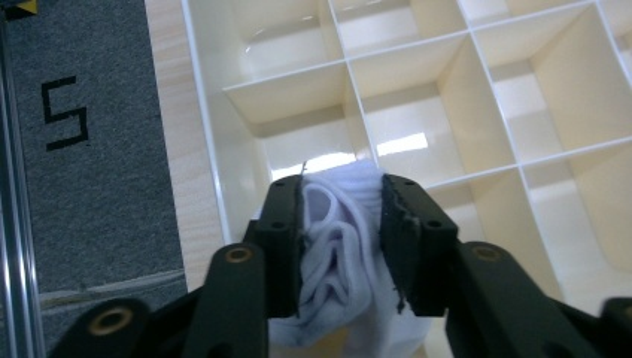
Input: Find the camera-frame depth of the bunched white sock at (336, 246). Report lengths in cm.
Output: 9.3 centimetres
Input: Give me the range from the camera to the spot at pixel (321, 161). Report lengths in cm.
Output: 18.6 centimetres
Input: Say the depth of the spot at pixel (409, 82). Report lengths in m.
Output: 0.184 metres
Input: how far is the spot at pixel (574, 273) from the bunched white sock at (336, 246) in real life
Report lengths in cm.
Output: 15.5 centimetres
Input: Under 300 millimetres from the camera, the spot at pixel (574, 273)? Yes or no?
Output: yes
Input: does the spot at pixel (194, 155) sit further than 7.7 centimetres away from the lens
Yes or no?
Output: yes
